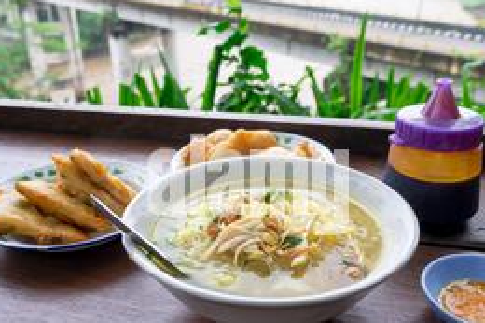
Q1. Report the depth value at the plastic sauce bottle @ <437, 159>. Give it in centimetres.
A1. 46.0

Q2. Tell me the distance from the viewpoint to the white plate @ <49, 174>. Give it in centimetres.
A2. 54.2

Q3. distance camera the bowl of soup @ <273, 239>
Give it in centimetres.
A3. 38.4

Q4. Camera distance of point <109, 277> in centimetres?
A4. 44.6

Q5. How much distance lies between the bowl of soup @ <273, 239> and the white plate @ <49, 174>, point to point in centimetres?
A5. 25.5

